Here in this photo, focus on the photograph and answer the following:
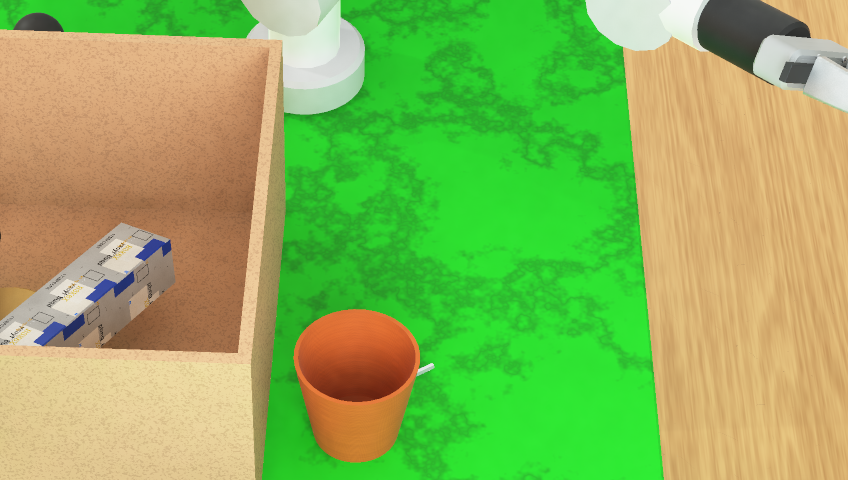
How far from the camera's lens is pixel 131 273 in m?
1.456

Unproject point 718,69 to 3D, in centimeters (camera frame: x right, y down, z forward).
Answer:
(40.2, -23.3, 287.9)

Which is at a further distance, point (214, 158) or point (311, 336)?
point (214, 158)

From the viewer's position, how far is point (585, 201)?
1.628m

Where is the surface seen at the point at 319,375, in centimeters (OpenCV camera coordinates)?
(-7.2, 9.3, 145.4)

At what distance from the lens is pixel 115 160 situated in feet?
5.137

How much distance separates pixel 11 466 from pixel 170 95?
307 millimetres

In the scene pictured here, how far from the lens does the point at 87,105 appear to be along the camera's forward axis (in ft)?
5.007

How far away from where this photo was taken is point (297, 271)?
1.567 meters

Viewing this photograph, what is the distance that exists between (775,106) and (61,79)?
1513mm

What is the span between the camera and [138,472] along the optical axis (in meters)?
1.361

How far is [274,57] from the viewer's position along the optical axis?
147.6 centimetres

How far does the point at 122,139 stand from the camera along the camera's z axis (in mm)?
1550

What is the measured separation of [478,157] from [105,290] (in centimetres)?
35.5

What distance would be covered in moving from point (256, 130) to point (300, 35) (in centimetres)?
11.8

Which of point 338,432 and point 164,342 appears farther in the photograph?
point 164,342
